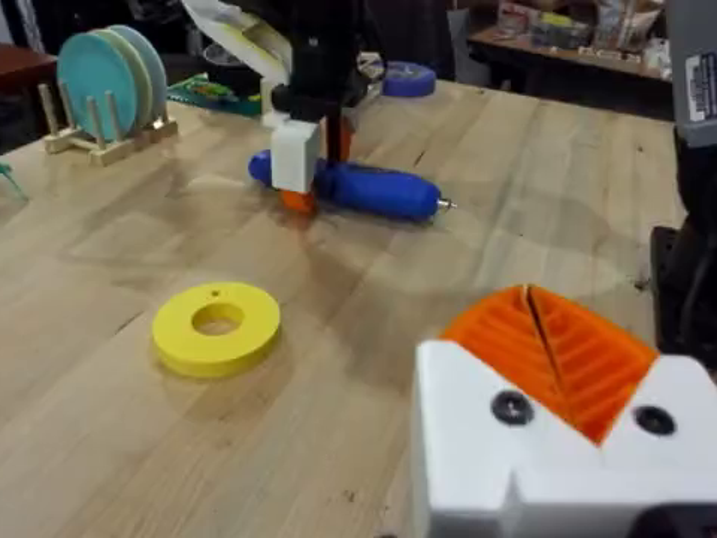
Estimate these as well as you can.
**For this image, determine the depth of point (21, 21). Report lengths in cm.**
Approximately 249.9 cm.

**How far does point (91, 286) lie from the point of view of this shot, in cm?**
Approximately 45.4 cm.

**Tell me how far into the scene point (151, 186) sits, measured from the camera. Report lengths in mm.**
Approximately 597 mm.

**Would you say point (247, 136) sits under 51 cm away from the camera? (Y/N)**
N.

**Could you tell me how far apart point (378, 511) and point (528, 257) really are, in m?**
Approximately 0.298 m.

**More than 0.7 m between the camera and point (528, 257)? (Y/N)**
N.

